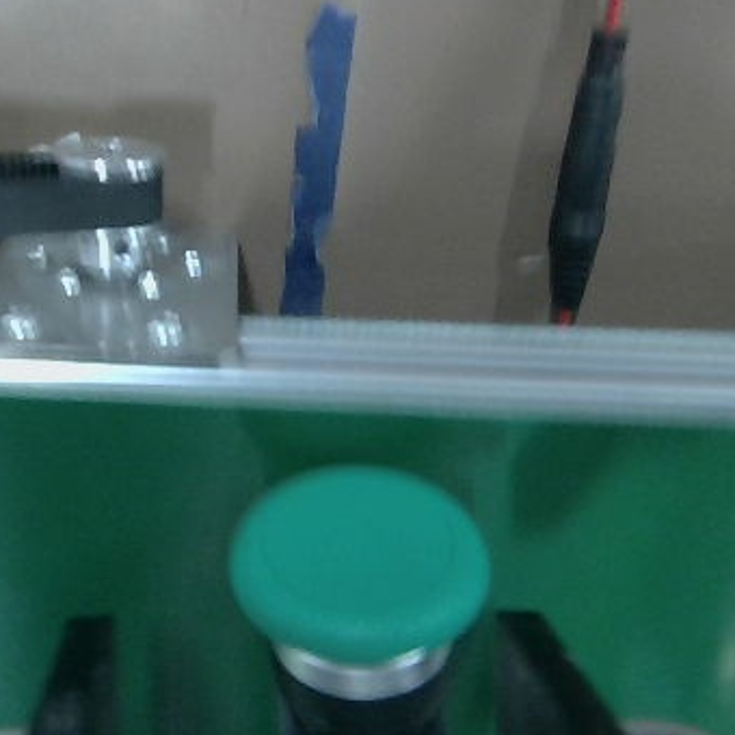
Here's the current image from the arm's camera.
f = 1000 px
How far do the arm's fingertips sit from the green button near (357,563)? around 0.019 m
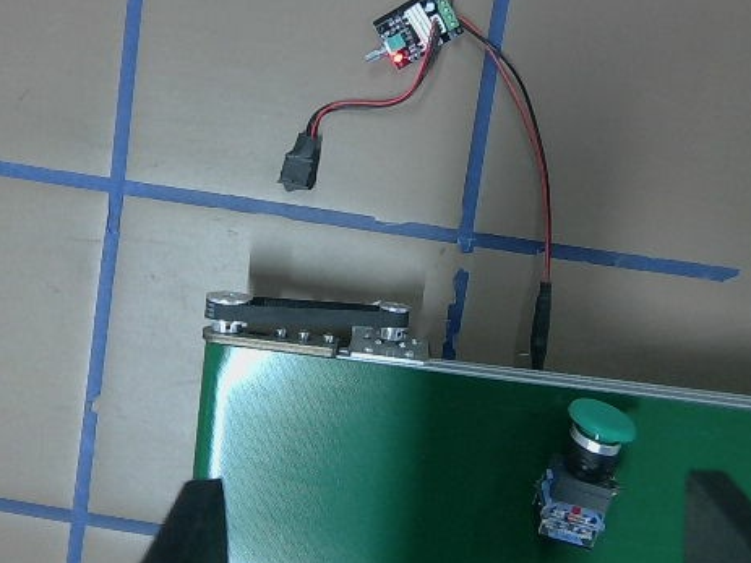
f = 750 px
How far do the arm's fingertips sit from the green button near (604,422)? around 0.289 m
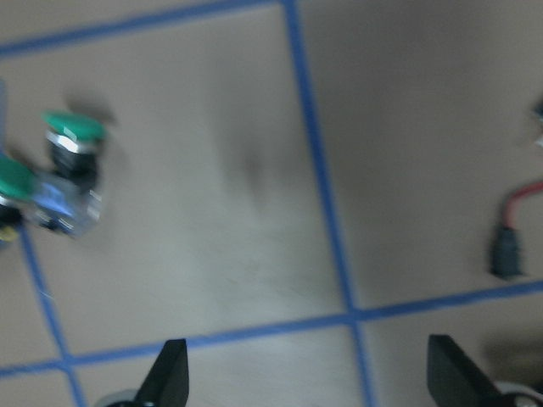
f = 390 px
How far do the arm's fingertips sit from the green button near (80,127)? around 0.232 m
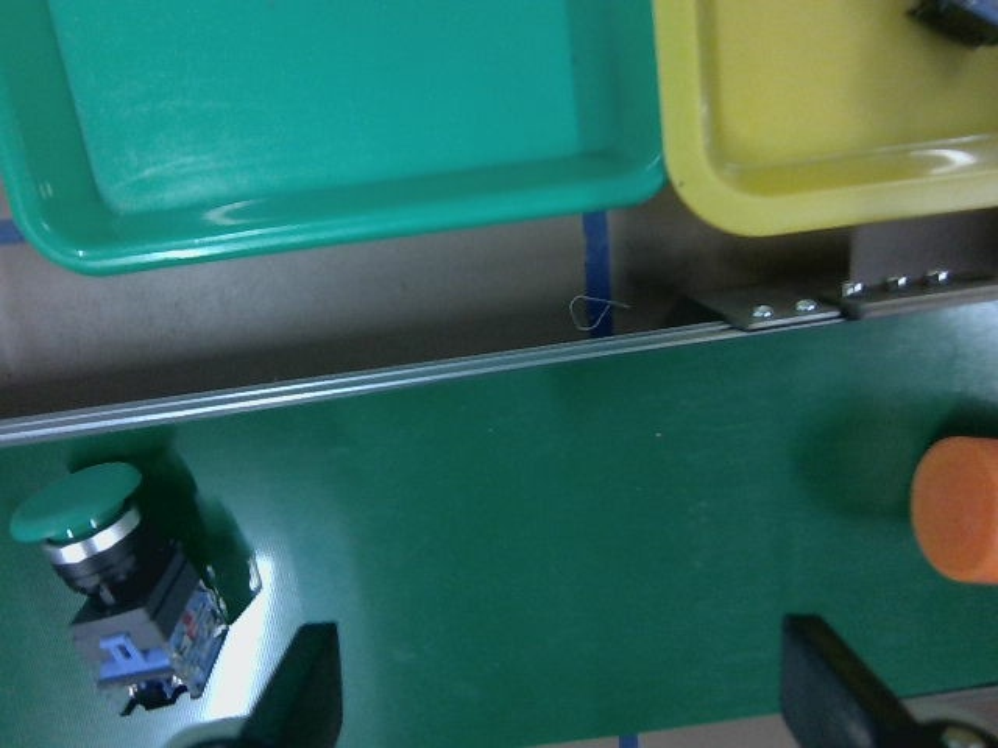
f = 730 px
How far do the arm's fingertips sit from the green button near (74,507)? around 0.163 m
